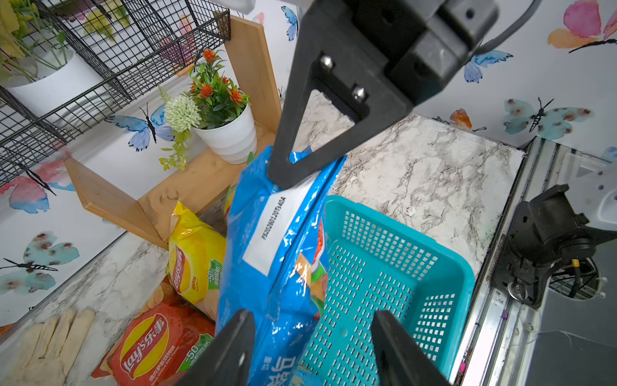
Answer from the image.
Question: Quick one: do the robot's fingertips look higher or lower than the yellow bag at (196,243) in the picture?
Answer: In the picture, the robot's fingertips appear lower than the yellow bag at (196,243).

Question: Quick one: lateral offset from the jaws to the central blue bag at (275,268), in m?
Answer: Roughly 0.018 meters left for the central blue bag at (275,268).

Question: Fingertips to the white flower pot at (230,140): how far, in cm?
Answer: Approximately 41.8 centimeters.

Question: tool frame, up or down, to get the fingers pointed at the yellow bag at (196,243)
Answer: To aim directly at the yellow bag at (196,243), the end effector must shift, in its own frame, down.

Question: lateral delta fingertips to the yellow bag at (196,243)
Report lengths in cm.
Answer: It comes to 19.9 centimeters left.

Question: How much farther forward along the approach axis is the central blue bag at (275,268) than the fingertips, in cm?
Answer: 1.9 centimeters.

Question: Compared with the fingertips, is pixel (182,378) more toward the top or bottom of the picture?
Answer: Pixel (182,378) is nearer the bottom of the picture than the fingertips.

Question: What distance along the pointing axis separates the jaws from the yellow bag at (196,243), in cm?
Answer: 23.7 centimeters in the pointing direction.

